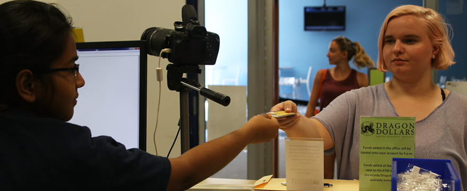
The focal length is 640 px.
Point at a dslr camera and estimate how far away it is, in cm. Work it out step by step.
Position in the image: (184, 41)
Edges: (141, 35), (218, 45)
Size in pixels = sqrt((218 - 141)**2 + (45 - 35)**2) = 78 px
True size ~ 20.8 cm
Depth = focal length * true size / size in pixels = 640 * 20.8 / 78 = 170.7 cm
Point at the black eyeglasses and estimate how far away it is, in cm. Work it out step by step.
Position in the image: (60, 69)
Edges: (41, 72), (79, 69)
Size in pixels = sqrt((79 - 41)**2 + (72 - 69)**2) = 38 px
True size ~ 8.8 cm
Depth = focal length * true size / size in pixels = 640 * 8.8 / 38 = 148.2 cm
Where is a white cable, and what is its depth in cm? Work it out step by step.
Position in the image: (158, 79)
Edges: (155, 154), (163, 49)
Size in pixels = sqrt((163 - 155)**2 + (154 - 49)**2) = 105 px
True size ~ 28.7 cm
Depth = focal length * true size / size in pixels = 640 * 28.7 / 105 = 174.9 cm
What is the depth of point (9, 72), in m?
1.379
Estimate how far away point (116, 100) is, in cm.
180.2
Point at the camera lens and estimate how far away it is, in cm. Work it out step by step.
Position in the image: (155, 39)
Edges: (149, 54), (160, 27)
Size in pixels = sqrt((160 - 149)**2 + (54 - 27)**2) = 29 px
True size ~ 7.8 cm
Depth = focal length * true size / size in pixels = 640 * 7.8 / 29 = 172.1 cm
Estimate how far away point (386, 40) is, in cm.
227.0
